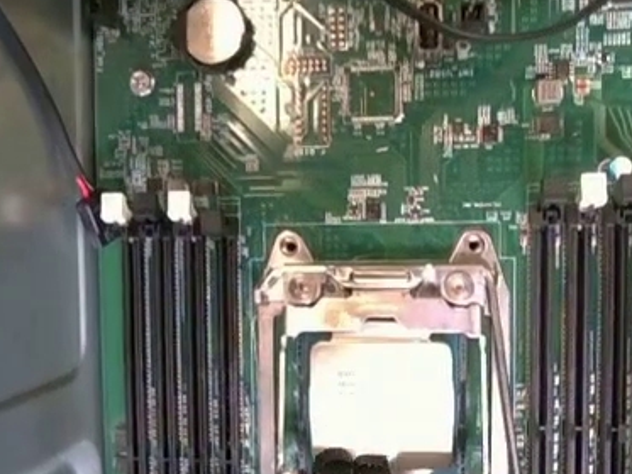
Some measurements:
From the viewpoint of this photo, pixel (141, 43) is 21.4 cm away.
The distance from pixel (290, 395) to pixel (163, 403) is 4.2 cm.
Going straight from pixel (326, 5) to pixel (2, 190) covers 10.8 cm.
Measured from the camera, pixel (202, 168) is 21.1 cm away.
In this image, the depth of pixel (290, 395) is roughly 20.4 cm.
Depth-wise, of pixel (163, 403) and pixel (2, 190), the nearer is pixel (2, 190).
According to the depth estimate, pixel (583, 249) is 19.3 cm from the camera.
